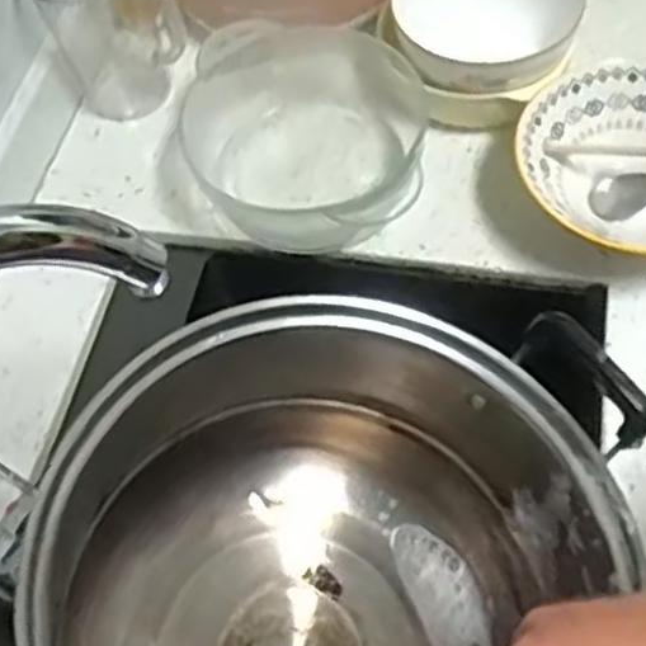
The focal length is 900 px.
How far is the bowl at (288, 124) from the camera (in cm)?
70.5
